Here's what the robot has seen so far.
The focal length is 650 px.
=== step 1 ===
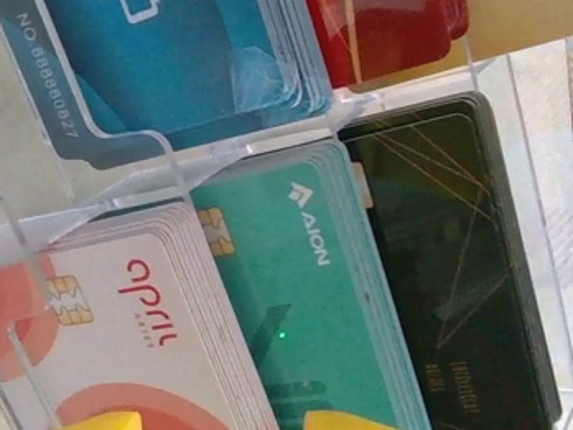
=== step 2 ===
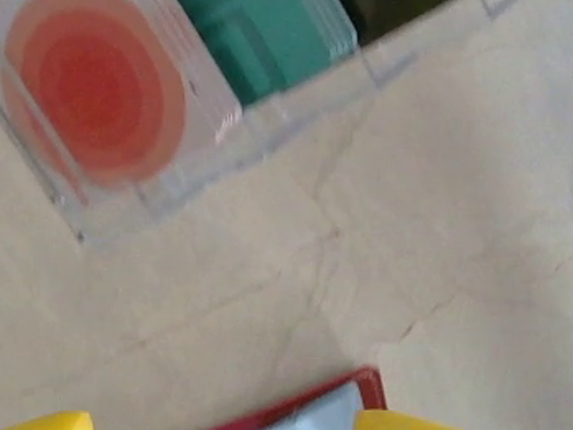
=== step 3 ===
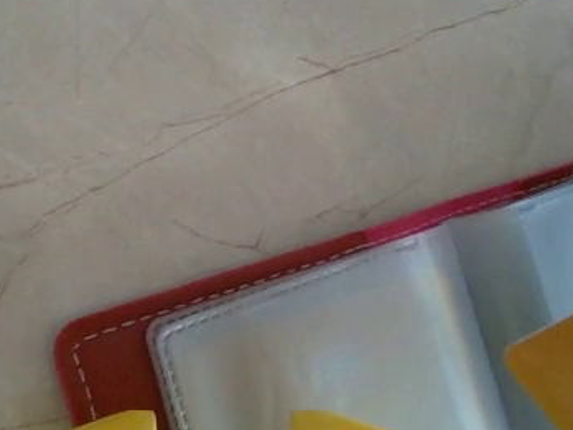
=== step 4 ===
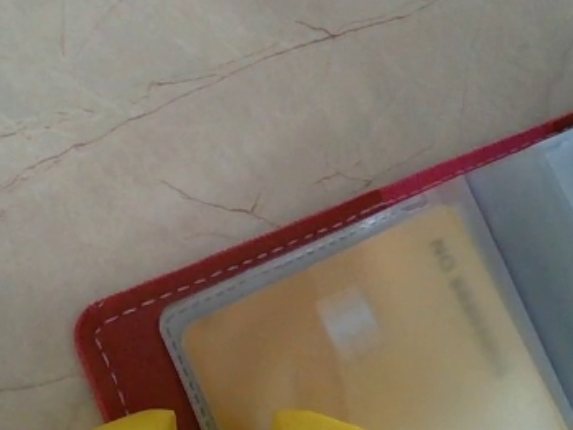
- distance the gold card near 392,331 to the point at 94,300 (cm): 5
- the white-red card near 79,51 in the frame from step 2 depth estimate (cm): 15
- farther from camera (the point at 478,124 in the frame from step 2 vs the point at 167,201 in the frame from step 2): point at 478,124 in the frame from step 2
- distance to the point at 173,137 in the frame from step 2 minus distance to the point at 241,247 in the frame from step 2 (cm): -7
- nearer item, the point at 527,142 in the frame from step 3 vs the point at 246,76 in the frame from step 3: point at 246,76 in the frame from step 3
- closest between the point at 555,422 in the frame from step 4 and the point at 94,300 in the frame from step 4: point at 94,300 in the frame from step 4
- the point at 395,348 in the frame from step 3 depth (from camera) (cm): 13
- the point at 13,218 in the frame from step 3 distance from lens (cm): 10
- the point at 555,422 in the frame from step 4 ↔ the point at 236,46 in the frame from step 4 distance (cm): 9
